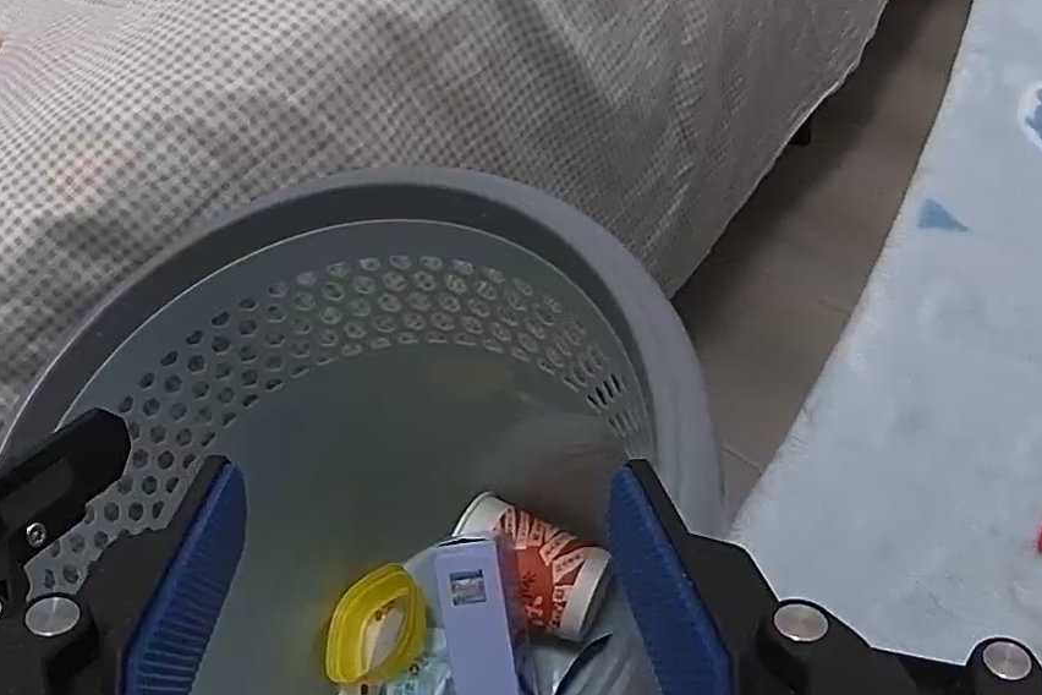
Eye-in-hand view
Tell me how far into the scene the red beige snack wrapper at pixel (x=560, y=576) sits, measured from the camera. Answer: 360 mm
